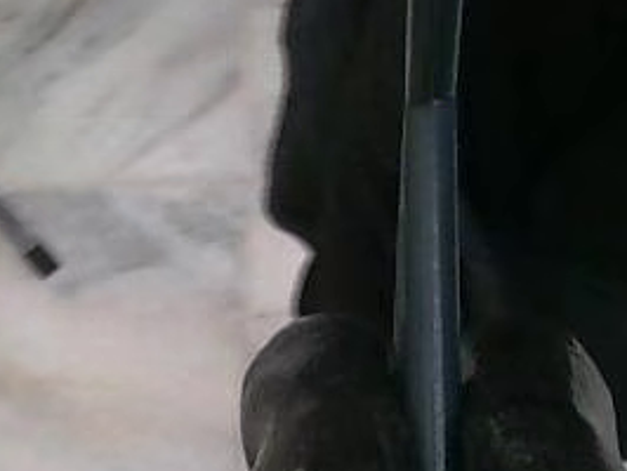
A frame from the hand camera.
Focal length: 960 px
Give the depth of point x=199, y=314 relative to the camera.
[a] 0.44 m
[b] 0.63 m
[c] 0.92 m
[d] 0.30 m
-> c
Give the depth of point x=189, y=465 relative to the camera.
[a] 0.31 m
[b] 0.85 m
[c] 0.19 m
[d] 0.52 m
-> b
Give the depth of point x=566, y=354 relative to the camera.
[a] 0.04 m
[b] 0.08 m
-> b
Give the depth of point x=78, y=418 relative to the camera.
[a] 0.89 m
[b] 0.44 m
[c] 1.81 m
[d] 0.22 m
-> a
Give the depth of point x=10, y=67 relative to the camera.
[a] 1.10 m
[b] 1.78 m
-> a
Give the depth of point x=24, y=107 relative to the camera.
[a] 0.65 m
[b] 0.40 m
[c] 1.07 m
-> c
Tell me how far into the scene point x=90, y=446 sits, measured from the camera.
[a] 0.21 m
[b] 1.77 m
[c] 0.87 m
[d] 0.43 m
-> c
